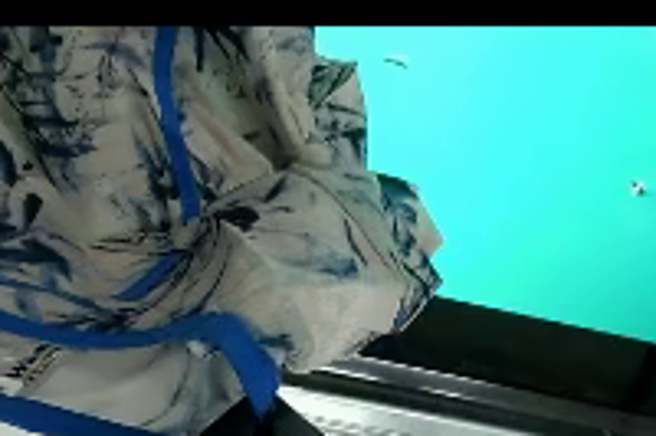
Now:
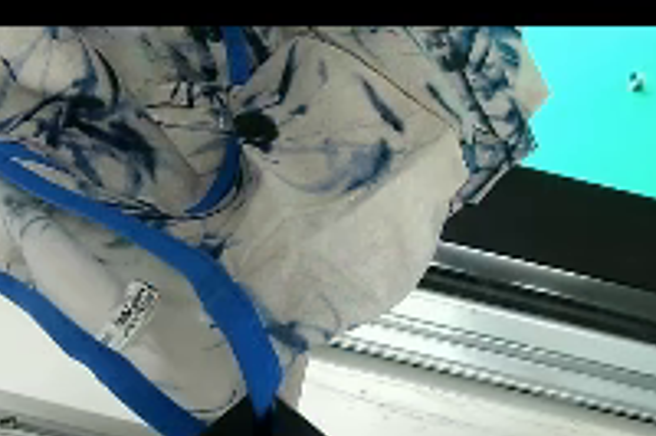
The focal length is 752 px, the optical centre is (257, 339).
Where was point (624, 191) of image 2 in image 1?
[507, 314]
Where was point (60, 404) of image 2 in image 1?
out of view
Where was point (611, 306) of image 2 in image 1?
[505, 406]
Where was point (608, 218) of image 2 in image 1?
[496, 335]
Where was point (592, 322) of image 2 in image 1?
[490, 420]
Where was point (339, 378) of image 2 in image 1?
out of view
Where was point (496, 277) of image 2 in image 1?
[410, 385]
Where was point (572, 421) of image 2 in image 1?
out of view
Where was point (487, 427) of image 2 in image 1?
out of view
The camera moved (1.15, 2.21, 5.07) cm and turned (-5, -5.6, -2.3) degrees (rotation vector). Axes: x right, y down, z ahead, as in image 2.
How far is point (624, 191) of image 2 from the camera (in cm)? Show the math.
In image 1: (507, 314)
Lens distortion: small
Corrected for the turn = (507, 314) rotated by (5, 5.6, 2.3) degrees = (596, 258)
Parallax in y = 258 − 191 = 67 px
Pixels from centre = 258 − 339 = -81 px
Depth = (focal length × move down − pixels from centre × move ahead) / parallax = (752 × 2.21 − (-81) × 5.07) / 67 = (1661.92 − (-410.67)) / 67 = 2072.59 / 67 = 30.9 cm
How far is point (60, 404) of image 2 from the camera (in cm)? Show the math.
In image 1: out of view, so can't triangulate
Depth by eye ≈ 39.4 cm
